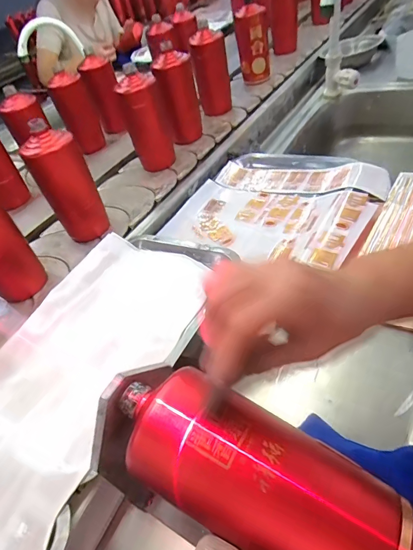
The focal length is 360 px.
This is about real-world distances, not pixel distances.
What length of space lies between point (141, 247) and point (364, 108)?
753 mm

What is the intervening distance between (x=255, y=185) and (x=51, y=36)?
123.4cm

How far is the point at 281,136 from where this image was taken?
0.922m

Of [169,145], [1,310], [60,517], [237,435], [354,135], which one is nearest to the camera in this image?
[237,435]

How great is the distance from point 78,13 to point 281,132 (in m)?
1.037

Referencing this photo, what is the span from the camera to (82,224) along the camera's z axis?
2.005ft

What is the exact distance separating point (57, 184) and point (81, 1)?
1.183m

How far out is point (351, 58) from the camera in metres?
1.026

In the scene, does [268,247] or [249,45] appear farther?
[249,45]

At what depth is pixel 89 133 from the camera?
87.3 cm

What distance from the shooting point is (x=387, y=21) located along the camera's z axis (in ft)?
3.135

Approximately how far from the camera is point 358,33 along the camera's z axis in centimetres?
105.8

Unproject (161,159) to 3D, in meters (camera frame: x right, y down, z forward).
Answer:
(-0.093, -0.242, 0.756)

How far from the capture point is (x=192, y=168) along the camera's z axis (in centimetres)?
73.4

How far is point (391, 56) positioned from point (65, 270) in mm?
1080

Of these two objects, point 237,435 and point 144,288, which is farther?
point 144,288

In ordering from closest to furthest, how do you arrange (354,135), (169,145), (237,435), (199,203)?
(237,435) → (199,203) → (169,145) → (354,135)

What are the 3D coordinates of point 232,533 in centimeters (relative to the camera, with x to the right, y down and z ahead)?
(1.5, 15.4, 21.5)

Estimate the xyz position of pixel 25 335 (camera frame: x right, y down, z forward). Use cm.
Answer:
(-21.9, 7.3, 43.8)

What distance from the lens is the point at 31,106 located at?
0.743m

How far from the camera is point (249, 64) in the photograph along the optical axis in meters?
0.956

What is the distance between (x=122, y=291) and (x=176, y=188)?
28.4cm
